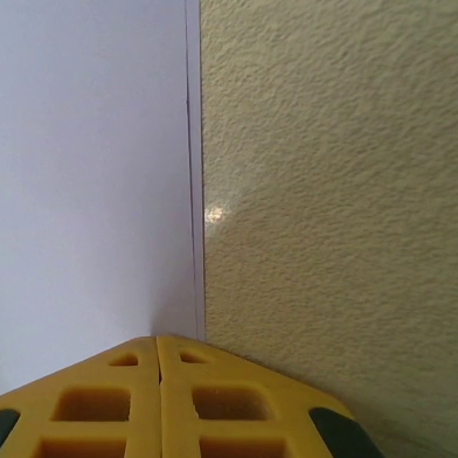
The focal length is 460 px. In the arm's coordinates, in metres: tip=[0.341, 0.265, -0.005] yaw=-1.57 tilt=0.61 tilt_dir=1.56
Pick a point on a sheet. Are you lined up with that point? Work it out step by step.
Sheet: at (39, 123)
Spot straight below the gripper: (167, 355)
Error right in the picture ≈ -0.027 m
Error up in the picture ≈ 0.046 m
Picture right, in the arm's axes = (cos(yaw), sin(yaw)) = (cos(-1.57), sin(-1.57)) = (0.001, -1.000)
Picture up, in the arm's axes = (-sin(yaw), cos(yaw)) = (1.000, 0.001)
Move = error right · picture right + error up · picture up = -0.027 · (0.001, -1.000) + 0.046 · (1.000, 0.001) = (0.046, 0.027) m
Target = tip + move = (0.341, 0.265) + (0.046, 0.027) = (0.387, 0.292) m
Length of the move = √(0.046² + 0.027²) = 0.053 m
Lined up (within 0.02 m)? 0.053 ≥ 0.02, so no
